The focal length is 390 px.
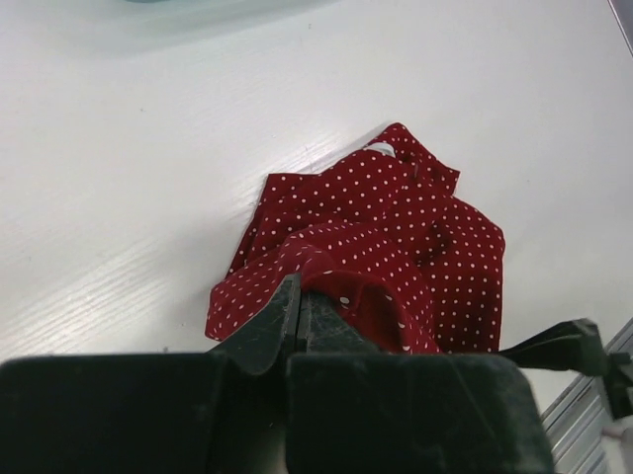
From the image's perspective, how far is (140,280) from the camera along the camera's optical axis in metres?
0.314

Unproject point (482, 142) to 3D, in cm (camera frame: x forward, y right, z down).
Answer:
(44.7, 18.9, -11.6)

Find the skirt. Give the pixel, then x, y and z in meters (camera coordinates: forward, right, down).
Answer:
(396, 227), at (0.366, 0.072, -0.014)

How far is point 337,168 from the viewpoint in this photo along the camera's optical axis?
1.157ft

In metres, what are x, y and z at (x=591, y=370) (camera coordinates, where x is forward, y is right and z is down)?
(0.206, 0.147, 0.069)

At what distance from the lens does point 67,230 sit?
0.299 metres

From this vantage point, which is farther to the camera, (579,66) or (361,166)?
(579,66)

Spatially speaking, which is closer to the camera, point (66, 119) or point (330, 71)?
point (66, 119)

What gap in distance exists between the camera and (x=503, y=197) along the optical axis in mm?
452

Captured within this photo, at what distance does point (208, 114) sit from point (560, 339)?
31.8cm

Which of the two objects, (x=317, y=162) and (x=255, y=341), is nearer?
(x=255, y=341)

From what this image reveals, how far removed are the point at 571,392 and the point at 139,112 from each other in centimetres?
56.4

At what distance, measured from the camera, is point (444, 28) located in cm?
44.1

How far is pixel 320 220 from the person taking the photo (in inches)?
13.54

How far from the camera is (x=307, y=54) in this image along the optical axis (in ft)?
1.245

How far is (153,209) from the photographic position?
12.64 inches

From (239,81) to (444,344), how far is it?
12.47 inches

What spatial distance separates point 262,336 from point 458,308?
0.326 meters
